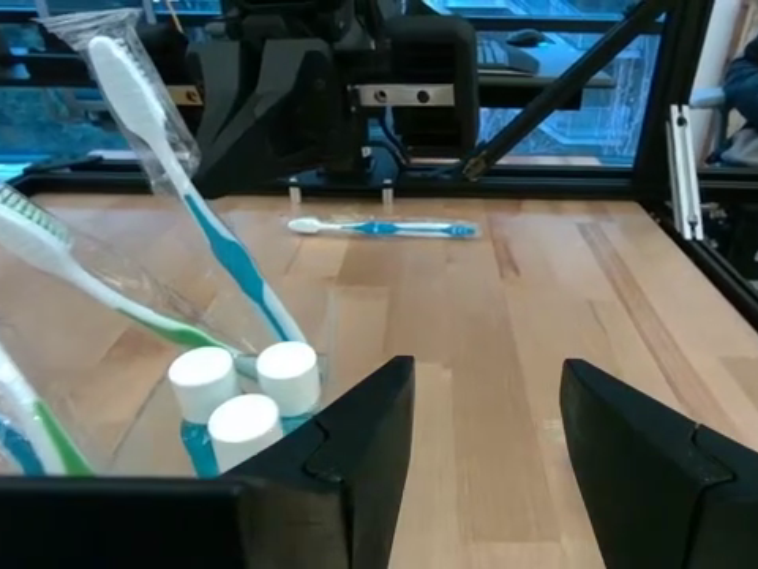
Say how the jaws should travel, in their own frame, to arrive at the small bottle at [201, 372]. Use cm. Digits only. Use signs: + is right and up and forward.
-9.8, -3.7, 6.8
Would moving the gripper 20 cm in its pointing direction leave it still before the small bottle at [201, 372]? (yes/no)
no
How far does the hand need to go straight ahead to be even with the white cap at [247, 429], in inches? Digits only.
1.7
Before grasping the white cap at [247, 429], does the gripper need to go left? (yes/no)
yes
